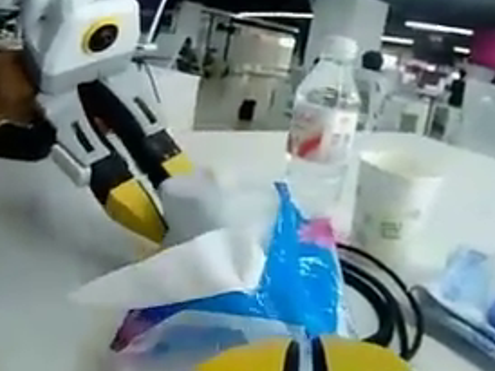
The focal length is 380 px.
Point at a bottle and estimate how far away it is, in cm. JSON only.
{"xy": [326, 107], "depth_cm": 33.6}
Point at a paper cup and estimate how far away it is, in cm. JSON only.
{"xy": [398, 187], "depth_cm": 28.3}
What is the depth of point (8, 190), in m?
0.296
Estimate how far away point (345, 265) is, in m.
0.286
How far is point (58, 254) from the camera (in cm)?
23.1
